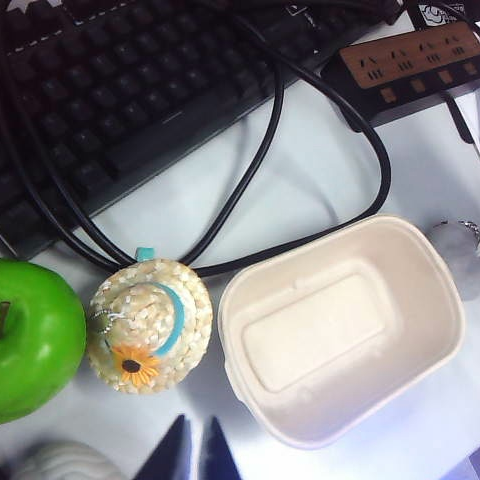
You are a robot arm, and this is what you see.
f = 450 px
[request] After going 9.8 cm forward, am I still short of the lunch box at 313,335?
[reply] yes
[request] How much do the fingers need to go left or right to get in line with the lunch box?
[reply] For the lunch box: 6.1 cm to the right.
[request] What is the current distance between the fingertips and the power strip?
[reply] Around 43.8 cm to the power strip.
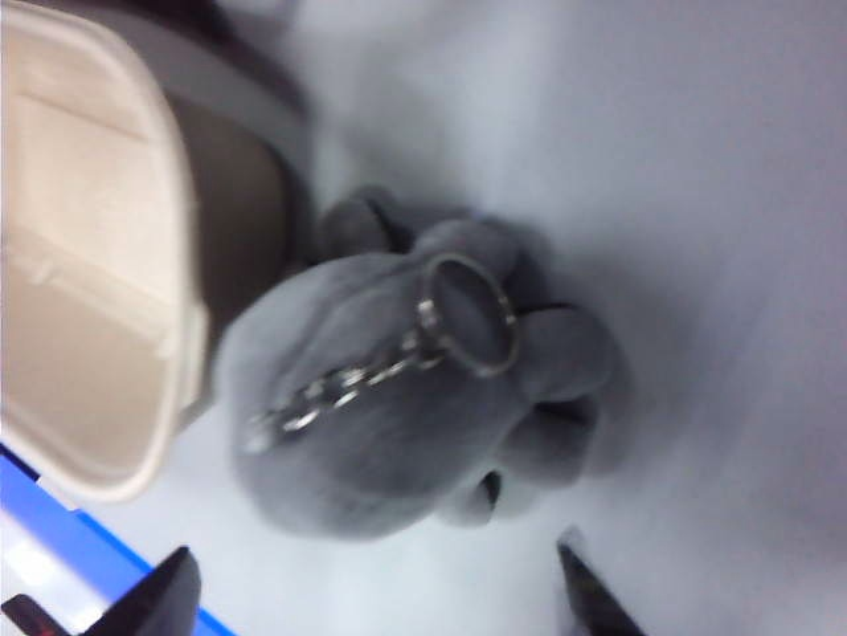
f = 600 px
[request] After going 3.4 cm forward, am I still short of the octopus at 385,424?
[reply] no
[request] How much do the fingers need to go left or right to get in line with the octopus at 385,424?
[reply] For the octopus at 385,424: 0.1 cm to the right.
